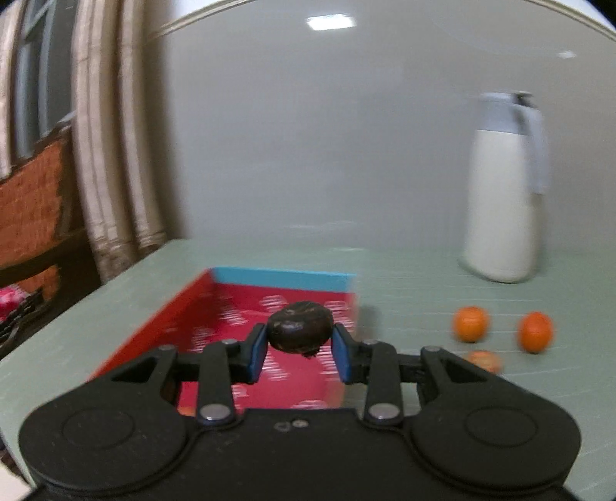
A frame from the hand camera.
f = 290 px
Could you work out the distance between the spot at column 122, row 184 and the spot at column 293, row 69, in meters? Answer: Around 0.424 meters.
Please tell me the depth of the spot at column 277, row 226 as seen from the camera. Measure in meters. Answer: Around 0.566 meters.
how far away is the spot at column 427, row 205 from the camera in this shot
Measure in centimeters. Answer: Around 46.1 centimeters.
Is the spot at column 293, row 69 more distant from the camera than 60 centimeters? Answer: No.
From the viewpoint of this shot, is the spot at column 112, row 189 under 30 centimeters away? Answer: No.
